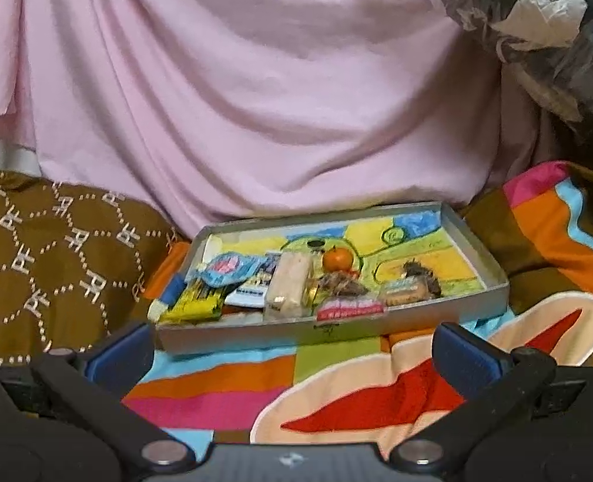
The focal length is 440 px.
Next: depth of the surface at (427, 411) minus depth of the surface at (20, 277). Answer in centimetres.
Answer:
-12cm
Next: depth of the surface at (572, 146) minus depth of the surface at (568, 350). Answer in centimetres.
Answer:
28cm
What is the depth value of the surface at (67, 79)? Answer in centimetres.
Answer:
58cm
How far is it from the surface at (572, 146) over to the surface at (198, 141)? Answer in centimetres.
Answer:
57cm
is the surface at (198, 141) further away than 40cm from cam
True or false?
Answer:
True
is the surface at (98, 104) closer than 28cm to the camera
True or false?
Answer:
False
